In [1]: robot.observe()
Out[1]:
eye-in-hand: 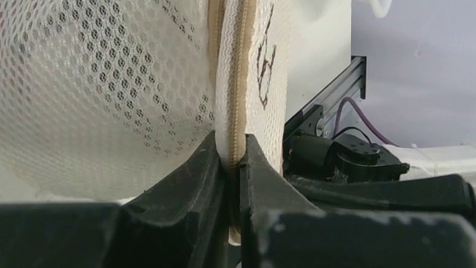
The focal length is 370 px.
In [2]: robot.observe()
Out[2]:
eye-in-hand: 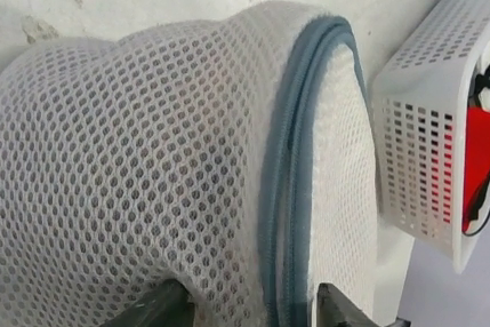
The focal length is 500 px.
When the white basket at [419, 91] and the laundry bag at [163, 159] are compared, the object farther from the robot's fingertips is the white basket.
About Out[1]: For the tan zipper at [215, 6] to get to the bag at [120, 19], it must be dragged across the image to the left.
